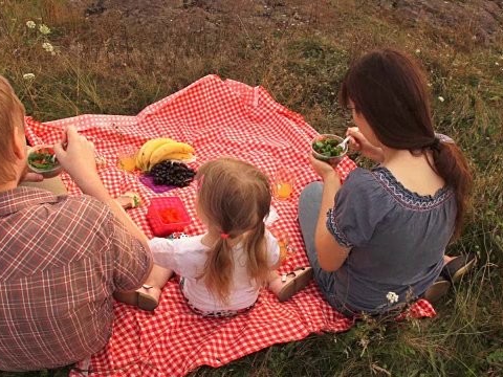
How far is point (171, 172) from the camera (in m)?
4.117
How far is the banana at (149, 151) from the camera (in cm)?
421.9
